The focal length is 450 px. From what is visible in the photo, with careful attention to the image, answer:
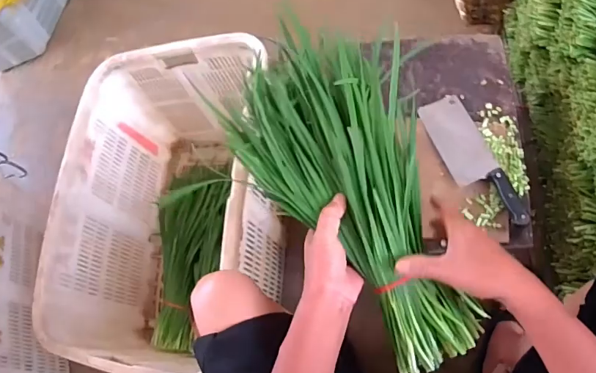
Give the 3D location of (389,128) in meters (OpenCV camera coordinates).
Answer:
(0.105, -0.066, 0.508)

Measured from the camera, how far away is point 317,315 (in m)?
0.50

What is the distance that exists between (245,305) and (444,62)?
590 millimetres

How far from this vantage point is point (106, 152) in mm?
1033

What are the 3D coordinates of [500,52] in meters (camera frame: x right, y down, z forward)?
(0.396, -0.268, 0.802)

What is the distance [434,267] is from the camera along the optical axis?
467 millimetres

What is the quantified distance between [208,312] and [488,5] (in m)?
1.03

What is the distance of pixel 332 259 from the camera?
513 mm

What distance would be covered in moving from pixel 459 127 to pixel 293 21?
1.202ft

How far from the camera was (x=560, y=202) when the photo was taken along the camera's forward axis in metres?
0.81

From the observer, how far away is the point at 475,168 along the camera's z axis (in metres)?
0.70

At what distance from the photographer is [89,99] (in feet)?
3.21

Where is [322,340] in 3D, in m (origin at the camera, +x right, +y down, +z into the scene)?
(0.023, 0.175, 0.492)

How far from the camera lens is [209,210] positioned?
105.5cm

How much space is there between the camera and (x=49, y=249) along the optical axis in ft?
2.75

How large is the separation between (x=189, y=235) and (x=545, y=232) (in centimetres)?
81.5
